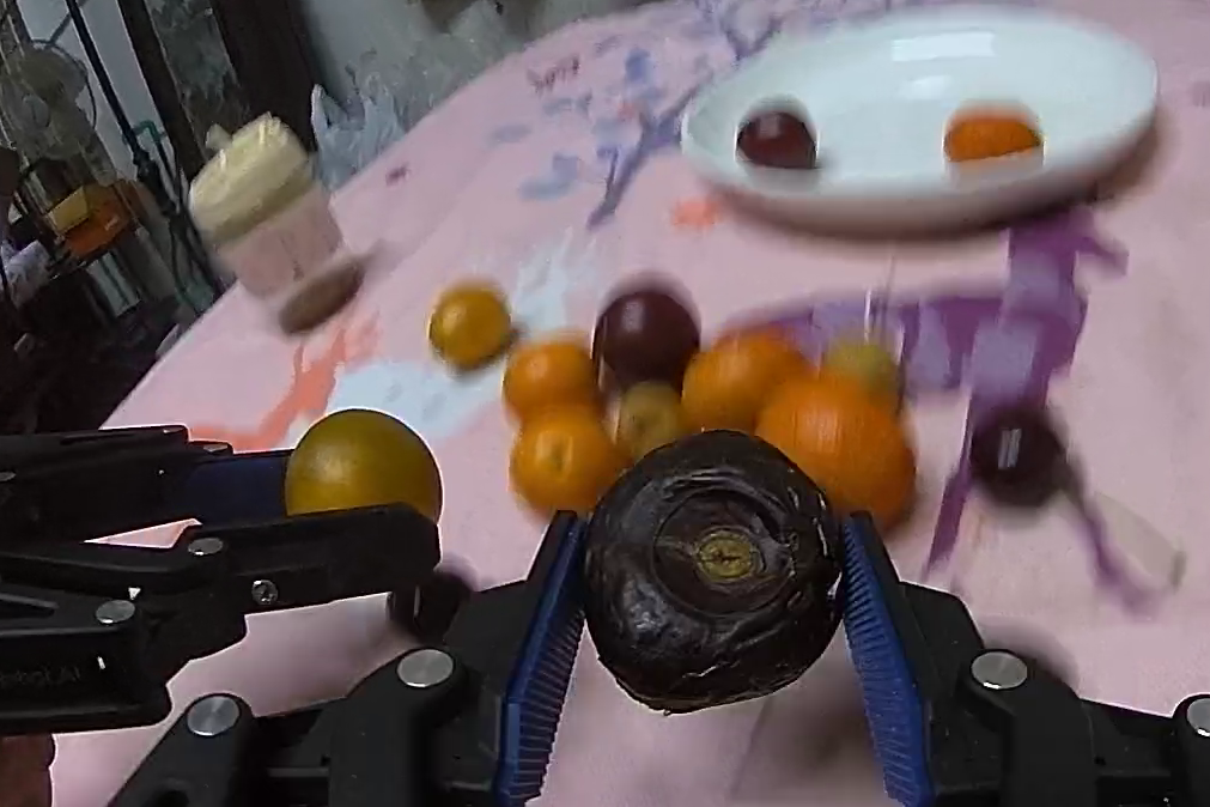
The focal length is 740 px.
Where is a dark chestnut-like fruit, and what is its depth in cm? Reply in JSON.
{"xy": [713, 552], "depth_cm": 10.7}
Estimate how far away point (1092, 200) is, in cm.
28.5
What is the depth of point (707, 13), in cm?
70.3
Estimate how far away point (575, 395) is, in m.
0.257
